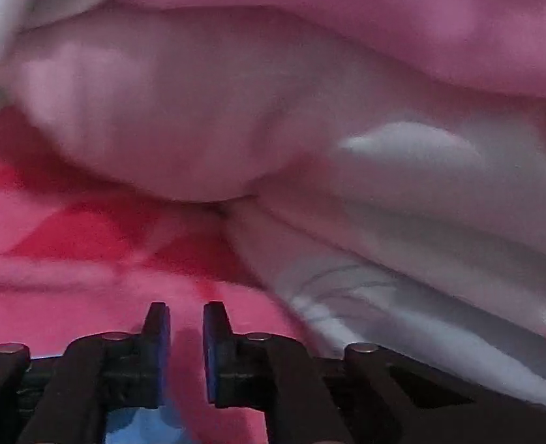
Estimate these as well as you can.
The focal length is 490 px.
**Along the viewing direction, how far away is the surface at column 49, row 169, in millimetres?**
190 millimetres

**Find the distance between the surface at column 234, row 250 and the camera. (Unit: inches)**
7.8 inches

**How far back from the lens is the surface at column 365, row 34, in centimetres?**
12.3 centimetres

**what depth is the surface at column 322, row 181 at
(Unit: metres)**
0.162 metres

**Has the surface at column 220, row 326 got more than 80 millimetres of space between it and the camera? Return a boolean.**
true

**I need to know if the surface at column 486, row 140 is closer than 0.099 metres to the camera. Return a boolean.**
false

